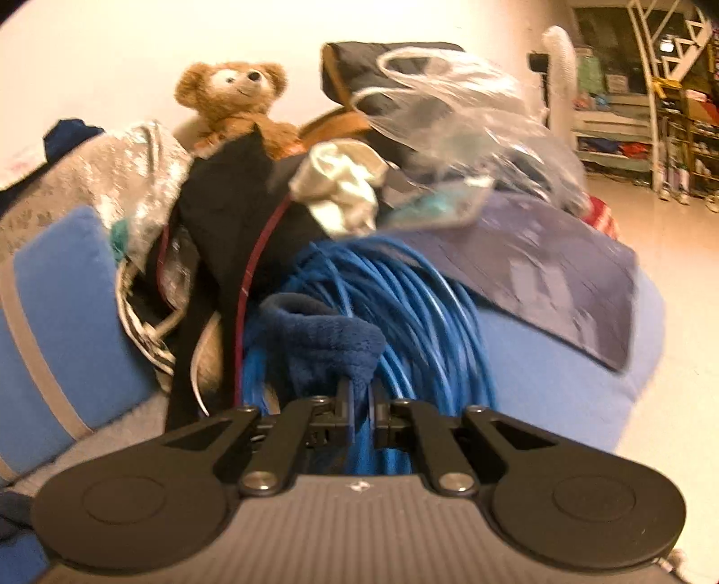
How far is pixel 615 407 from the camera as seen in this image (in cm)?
20.6

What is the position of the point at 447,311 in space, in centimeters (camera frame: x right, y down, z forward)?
(6.5, 0.4, 23.8)

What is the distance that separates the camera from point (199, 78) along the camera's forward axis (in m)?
0.538

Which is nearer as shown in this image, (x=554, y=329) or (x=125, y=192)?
(x=554, y=329)

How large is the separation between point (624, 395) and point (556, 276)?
127 millimetres

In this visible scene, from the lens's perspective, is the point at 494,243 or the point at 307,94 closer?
the point at 494,243

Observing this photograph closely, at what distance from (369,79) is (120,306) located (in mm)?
603

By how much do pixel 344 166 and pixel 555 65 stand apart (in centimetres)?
152.2

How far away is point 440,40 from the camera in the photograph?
3.375 ft

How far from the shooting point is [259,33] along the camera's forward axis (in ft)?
2.203

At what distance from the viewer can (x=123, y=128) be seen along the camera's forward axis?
1.509 ft

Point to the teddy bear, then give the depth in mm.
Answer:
[239, 99], 569 mm

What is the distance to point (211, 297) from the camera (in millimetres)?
371

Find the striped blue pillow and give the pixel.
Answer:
(59,315)

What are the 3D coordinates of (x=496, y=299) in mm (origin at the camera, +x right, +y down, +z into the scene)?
(111, -5, 255)

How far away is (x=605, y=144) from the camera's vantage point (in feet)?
7.328

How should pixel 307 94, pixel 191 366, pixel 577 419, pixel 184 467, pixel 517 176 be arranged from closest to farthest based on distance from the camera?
pixel 184 467 → pixel 577 419 → pixel 191 366 → pixel 517 176 → pixel 307 94

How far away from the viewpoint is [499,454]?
0.209 feet

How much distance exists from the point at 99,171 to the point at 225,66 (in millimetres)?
349
